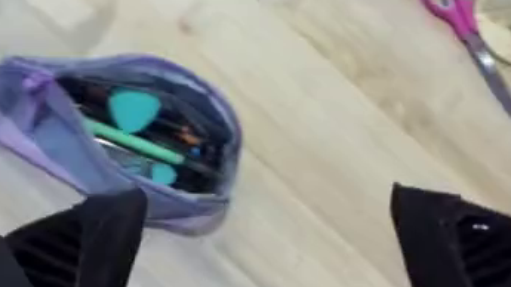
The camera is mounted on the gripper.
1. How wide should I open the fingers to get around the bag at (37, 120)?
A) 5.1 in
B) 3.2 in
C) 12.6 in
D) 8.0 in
A)
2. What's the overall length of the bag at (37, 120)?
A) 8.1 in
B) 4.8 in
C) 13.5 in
A)
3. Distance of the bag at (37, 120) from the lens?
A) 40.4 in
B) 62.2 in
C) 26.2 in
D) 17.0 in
D)
